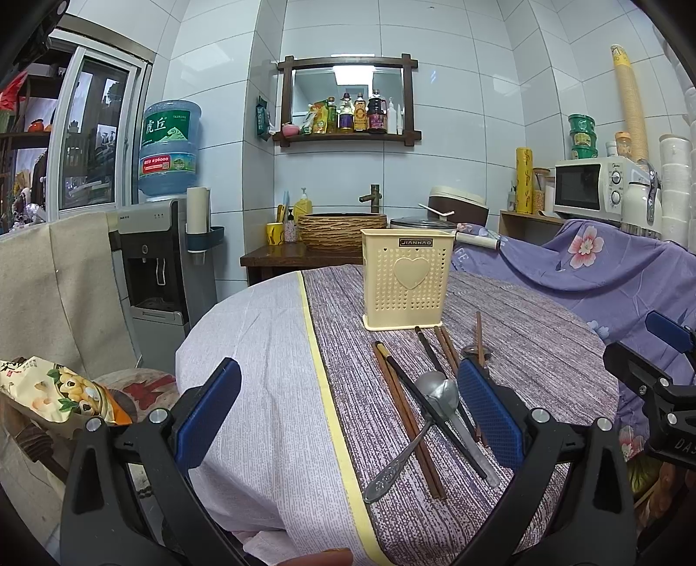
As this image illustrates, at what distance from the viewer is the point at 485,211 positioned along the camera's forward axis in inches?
44.78

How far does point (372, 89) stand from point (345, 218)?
2.808ft

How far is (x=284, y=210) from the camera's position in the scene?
1336 millimetres

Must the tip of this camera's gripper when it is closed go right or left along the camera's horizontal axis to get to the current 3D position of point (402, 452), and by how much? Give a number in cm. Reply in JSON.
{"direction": "right", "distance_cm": 4.7}

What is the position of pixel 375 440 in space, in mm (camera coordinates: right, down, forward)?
(25, 144, 211)

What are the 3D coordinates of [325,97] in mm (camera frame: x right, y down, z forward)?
(-124, -1012, 1225)

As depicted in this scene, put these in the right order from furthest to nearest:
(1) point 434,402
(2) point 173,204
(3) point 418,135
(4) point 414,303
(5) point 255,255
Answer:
(3) point 418,135, (5) point 255,255, (2) point 173,204, (4) point 414,303, (1) point 434,402

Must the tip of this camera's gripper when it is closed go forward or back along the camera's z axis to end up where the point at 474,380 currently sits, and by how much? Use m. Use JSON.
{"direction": "back", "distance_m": 0.039}

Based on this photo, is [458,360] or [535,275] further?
[535,275]

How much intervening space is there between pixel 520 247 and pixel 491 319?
63.0cm

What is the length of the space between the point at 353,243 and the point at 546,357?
81.0cm

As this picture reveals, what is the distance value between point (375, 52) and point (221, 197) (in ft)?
3.872

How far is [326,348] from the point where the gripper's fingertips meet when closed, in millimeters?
253

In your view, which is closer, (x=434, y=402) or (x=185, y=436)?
(x=185, y=436)

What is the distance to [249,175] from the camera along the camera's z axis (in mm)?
1041

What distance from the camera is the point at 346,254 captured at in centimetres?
103.3

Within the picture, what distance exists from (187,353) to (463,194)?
1239mm

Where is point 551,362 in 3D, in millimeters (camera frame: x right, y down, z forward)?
(295, 117, 293)

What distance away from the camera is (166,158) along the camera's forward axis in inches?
29.25

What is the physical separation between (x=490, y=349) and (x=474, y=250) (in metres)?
0.689

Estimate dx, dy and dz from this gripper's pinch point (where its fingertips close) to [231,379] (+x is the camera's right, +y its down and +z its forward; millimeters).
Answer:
(-46, 4, -36)

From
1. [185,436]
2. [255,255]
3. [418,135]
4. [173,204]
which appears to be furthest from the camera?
[418,135]

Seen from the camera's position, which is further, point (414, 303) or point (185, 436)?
point (414, 303)

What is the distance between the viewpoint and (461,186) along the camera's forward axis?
1.322m

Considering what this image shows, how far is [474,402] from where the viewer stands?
0.089 m

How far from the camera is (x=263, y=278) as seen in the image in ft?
3.456

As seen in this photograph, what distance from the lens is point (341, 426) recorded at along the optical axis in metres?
0.230
